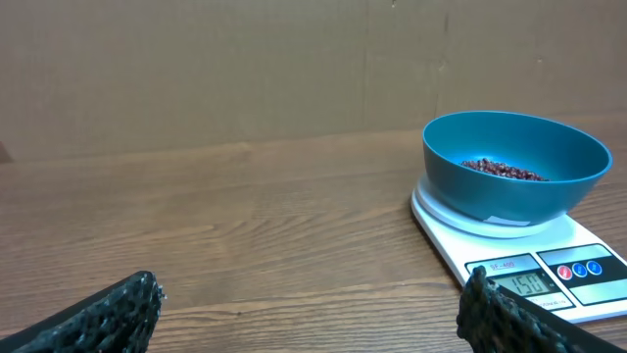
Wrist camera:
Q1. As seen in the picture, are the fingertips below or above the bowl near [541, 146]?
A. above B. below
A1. B. below

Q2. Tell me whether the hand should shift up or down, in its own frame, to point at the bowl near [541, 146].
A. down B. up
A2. A. down

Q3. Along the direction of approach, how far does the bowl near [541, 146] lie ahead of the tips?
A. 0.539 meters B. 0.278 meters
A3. B. 0.278 meters

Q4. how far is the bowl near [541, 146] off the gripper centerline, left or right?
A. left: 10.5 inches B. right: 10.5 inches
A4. B. right: 10.5 inches

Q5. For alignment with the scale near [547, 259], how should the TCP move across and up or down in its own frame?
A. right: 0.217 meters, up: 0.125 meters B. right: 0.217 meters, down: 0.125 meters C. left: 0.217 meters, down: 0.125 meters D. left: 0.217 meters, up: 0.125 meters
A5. B. right: 0.217 meters, down: 0.125 meters

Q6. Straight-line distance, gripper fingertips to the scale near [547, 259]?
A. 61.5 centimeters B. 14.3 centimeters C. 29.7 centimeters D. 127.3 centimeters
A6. C. 29.7 centimeters

